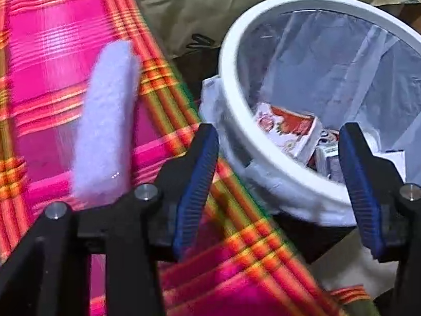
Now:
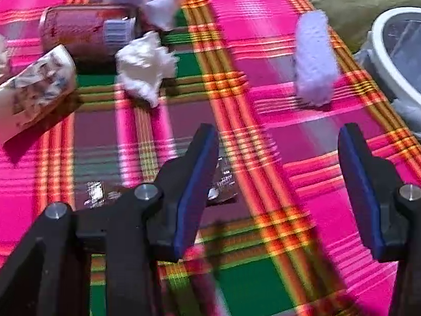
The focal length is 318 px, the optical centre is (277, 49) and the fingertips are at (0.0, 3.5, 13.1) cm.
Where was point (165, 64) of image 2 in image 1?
out of view
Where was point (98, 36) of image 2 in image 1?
out of view
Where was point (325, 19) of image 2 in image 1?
[125, 55]
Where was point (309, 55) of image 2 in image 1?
[89, 130]
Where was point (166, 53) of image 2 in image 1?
out of view
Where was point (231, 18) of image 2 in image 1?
[26, 64]
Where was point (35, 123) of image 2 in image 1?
out of view
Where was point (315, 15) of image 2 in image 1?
[117, 51]
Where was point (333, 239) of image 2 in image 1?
out of view
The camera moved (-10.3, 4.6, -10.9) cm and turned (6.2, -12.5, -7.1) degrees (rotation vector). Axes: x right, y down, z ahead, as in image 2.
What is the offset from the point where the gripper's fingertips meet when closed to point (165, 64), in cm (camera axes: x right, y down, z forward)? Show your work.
In image 1: out of view, so can't triangulate
Depth ≈ 22.5 cm
Right of the camera ≈ -8.2 cm
Down from the camera ≈ 1.1 cm
From the fingertips = (right, down, depth) - fingertips = (-8.2, 1.1, 22.5) - (0.0, 3.5, 13.1) = (-8.2, -2.4, 9.4) cm
If I closed now, would that point be between the fingertips? no
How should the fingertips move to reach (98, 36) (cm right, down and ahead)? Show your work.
In image 1: out of view, so can't triangulate
Depth ≈ 22.1 cm
Right of the camera ≈ -14.0 cm
Down from the camera ≈ -1.0 cm
From the fingertips = (right, down, depth) - fingertips = (-14.0, -1.0, 22.1) - (0.0, 3.5, 13.1) = (-14.0, -4.5, 9.0) cm
If I closed now, would that point be between the fingertips? no
